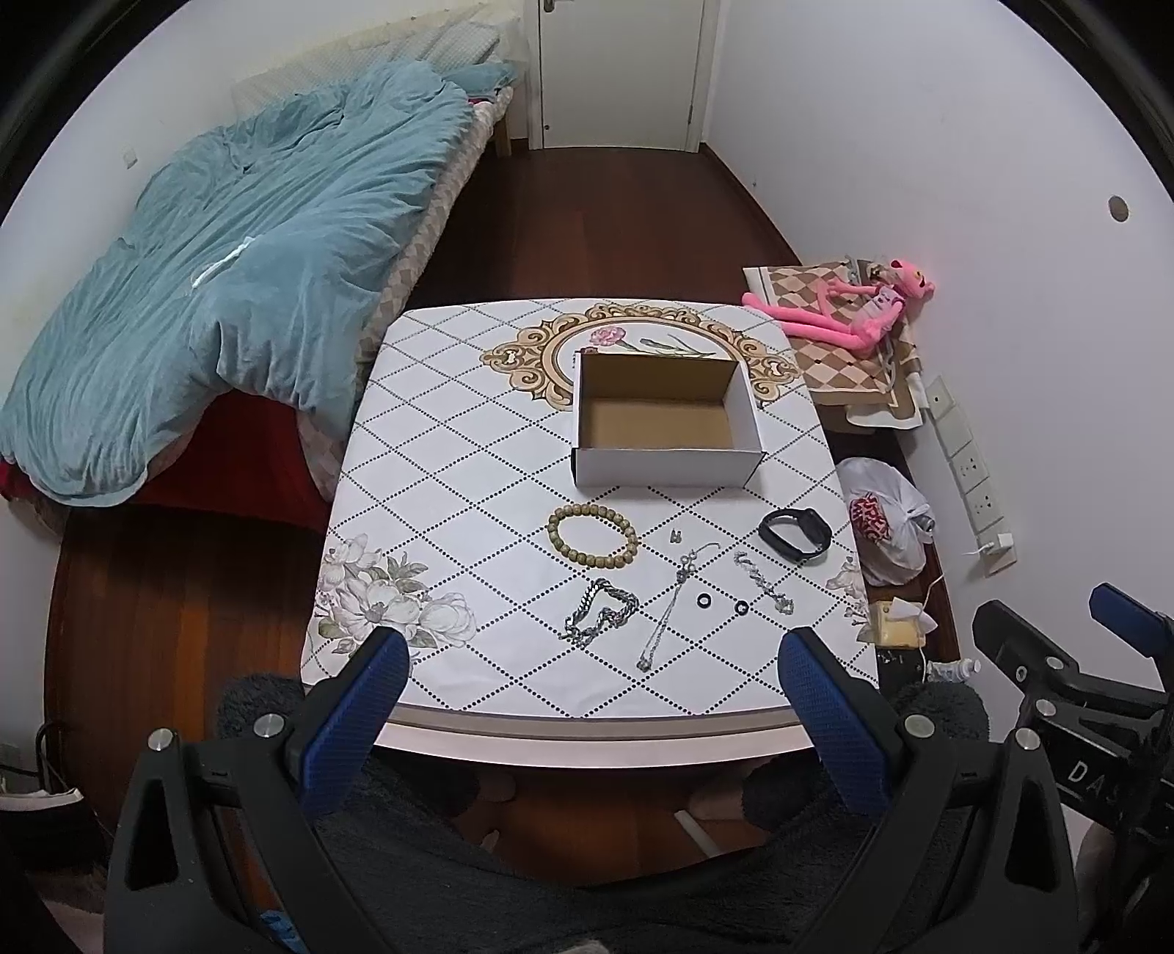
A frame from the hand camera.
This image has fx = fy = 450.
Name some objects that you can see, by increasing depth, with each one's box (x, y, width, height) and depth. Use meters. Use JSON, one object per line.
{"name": "silver necklace", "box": [560, 578, 79, 70], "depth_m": 0.395}
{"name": "wooden bead bracelet", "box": [547, 504, 91, 65], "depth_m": 0.415}
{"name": "black smart band", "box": [758, 509, 74, 54], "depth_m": 0.435}
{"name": "white cardboard box", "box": [571, 352, 194, 135], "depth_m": 0.494}
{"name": "white plastic bag", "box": [836, 457, 98, 129], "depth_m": 0.732}
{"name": "pink panther plush toy", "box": [742, 260, 193, 94], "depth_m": 0.737}

